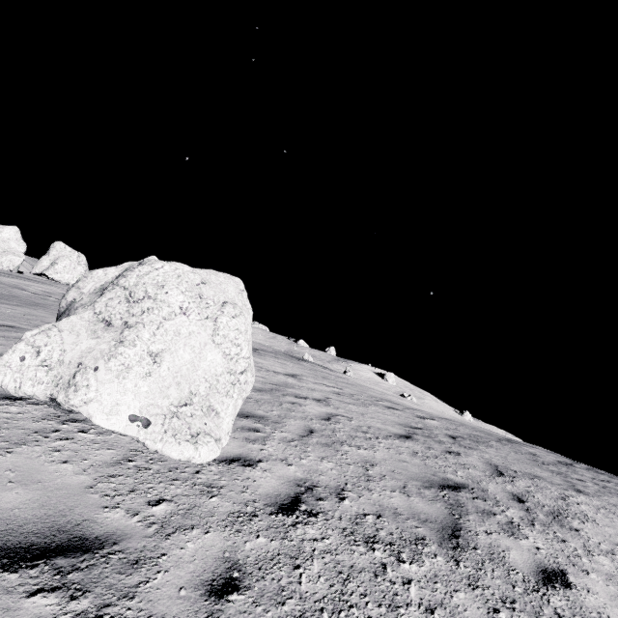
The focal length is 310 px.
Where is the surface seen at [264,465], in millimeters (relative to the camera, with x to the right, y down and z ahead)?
(-653, 2281, 4492)

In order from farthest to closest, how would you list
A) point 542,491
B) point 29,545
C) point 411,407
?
1. point 411,407
2. point 542,491
3. point 29,545

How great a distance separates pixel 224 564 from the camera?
2.60m

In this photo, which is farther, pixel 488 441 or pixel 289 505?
pixel 488 441

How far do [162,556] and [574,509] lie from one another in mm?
7581

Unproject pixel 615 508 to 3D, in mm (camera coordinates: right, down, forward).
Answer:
(6779, 4409, 6832)

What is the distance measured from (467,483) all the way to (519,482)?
1.85 metres

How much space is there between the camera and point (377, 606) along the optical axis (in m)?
2.62

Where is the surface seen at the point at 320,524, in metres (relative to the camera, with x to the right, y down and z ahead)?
(0.13, 2.45, 3.51)

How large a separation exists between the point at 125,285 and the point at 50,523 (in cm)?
267

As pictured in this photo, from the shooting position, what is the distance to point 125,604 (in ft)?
6.74

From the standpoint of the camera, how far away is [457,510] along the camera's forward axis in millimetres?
4781

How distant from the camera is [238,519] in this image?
3201mm

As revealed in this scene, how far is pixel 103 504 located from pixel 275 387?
7052 mm

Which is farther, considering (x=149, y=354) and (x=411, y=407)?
(x=411, y=407)

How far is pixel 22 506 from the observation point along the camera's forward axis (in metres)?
2.60

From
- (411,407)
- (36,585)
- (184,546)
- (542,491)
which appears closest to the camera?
(36,585)

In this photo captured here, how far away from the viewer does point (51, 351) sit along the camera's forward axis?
98cm

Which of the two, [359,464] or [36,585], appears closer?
[36,585]

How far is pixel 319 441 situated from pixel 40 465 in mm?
4269

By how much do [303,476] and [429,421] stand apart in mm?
8740

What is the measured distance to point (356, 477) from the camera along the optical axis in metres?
4.98

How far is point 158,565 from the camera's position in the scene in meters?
2.42
